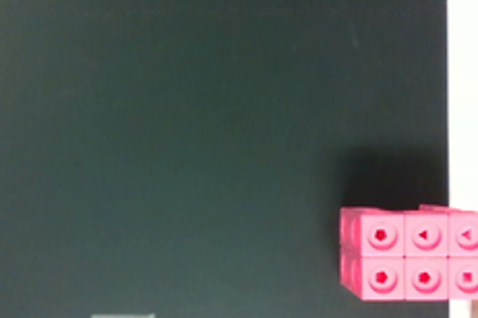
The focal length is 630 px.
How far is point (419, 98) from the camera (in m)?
0.329
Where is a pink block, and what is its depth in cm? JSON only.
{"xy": [427, 273], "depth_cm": 29.4}
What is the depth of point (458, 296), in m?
0.292
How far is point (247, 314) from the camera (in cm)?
33.3
